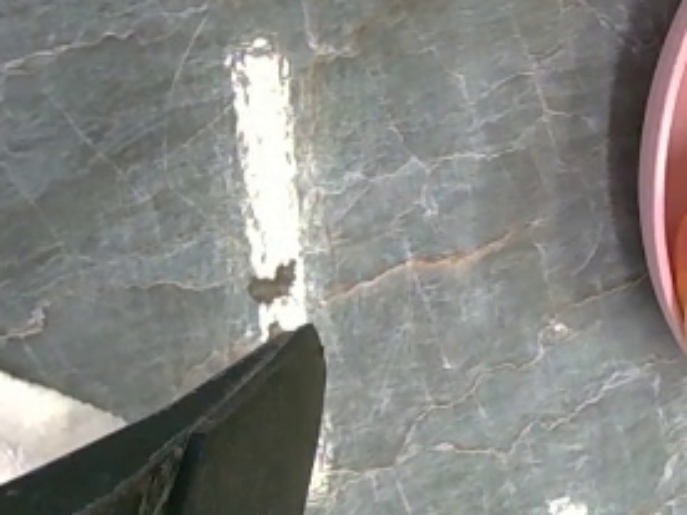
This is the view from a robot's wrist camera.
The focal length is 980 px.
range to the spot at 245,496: 11.5 centimetres
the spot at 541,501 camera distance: 31.2 centimetres
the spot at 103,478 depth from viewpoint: 9.4 centimetres
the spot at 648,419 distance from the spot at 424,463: 8.8 centimetres
